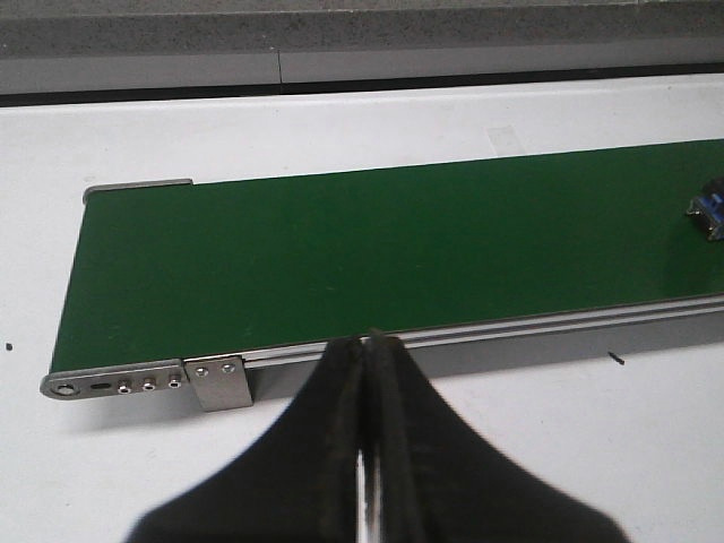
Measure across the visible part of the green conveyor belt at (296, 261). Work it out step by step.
True size ≈ 43.8 cm
Opposite edges: (70, 282), (693, 225)
Size in the image = √((693 − 70)² + (282 − 225)²) = 626 px
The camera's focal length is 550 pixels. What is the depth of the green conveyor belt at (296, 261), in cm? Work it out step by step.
Depth = focal length × true size ÷ size in the image = 550 × 43.8 ÷ 626 = 38.5 cm
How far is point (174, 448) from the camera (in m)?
0.364
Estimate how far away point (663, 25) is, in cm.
60.2
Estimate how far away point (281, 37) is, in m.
0.551
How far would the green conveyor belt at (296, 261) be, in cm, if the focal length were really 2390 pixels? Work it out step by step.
Depth = focal length × true size ÷ size in the image = 2390 × 43.8 ÷ 626 = 167.2 cm
